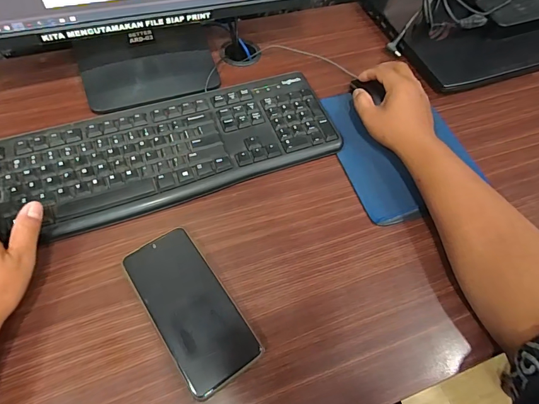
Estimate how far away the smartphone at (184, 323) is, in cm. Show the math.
Edge pixels: (154, 239), (231, 378)
Physical span across the line of sight: about 16.3 cm
Apparent span = sqrt((231 - 154)^2 + (378 - 239)^2) = 159 px
Focal length: about 370 px
Depth = focal length * physical span / apparent span = 370 * 16.3 / 159 = 37.9 cm
